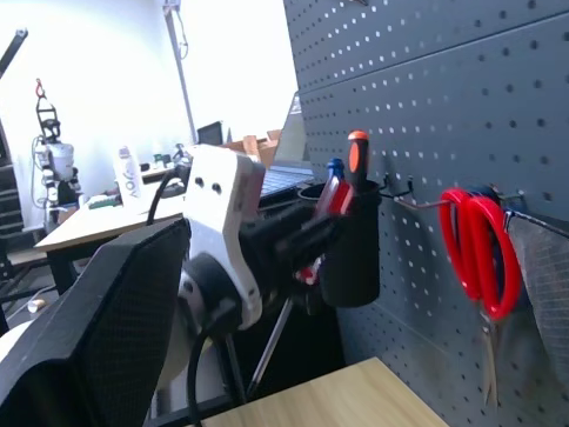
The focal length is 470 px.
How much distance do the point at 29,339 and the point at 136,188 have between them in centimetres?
148.5

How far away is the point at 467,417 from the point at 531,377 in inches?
5.22

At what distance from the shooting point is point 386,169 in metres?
0.481

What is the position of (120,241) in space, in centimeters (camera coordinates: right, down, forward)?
(-3.0, 0.5, 8.6)

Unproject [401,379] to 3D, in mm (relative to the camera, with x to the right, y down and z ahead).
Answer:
(147, 208, 583)

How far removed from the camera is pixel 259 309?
292 millimetres

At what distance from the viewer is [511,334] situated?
1.132 ft

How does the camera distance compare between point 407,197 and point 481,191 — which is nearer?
point 481,191

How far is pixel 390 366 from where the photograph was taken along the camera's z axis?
2.001ft

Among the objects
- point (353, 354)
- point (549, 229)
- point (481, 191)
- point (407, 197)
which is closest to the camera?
point (549, 229)

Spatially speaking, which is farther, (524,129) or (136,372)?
(524,129)

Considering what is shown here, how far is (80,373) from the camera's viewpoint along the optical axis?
0.063 m

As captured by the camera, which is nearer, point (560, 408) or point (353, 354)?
point (560, 408)

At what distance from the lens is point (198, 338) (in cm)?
27.3

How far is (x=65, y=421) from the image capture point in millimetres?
65

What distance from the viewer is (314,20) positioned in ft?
1.870

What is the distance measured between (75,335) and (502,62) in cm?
30.1

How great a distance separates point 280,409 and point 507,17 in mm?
501

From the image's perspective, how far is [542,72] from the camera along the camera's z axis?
0.259 metres

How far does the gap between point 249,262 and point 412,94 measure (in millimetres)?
216

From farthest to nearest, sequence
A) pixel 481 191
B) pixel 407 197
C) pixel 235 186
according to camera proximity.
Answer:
pixel 407 197, pixel 481 191, pixel 235 186

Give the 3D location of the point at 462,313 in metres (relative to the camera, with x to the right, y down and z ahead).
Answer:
(0.158, 0.089, 0.409)

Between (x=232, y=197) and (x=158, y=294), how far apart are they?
0.183 m
